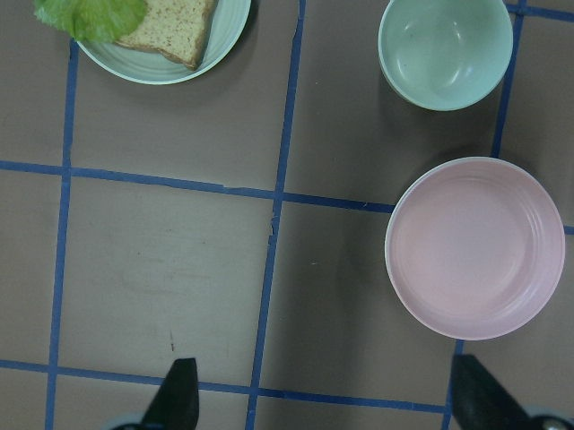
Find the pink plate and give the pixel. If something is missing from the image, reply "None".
(474, 247)
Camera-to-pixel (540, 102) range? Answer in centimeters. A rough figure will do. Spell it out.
forty-seven centimetres
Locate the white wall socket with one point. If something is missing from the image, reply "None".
None
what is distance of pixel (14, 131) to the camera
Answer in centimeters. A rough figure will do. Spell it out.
forty-seven centimetres
